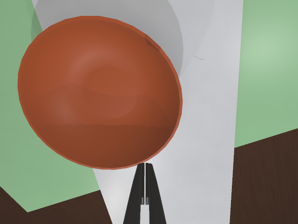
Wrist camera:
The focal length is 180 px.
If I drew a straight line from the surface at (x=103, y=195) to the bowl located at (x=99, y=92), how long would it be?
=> 0.191 m.
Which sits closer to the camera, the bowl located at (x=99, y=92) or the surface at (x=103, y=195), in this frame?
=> The bowl located at (x=99, y=92).
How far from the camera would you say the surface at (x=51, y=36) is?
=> 0.168 m.
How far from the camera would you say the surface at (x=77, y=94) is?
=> 0.230 m.
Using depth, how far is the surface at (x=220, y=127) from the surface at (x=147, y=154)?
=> 0.112 m.
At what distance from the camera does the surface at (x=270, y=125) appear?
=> 0.253 m.
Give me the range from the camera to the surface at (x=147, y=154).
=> 0.222 m.
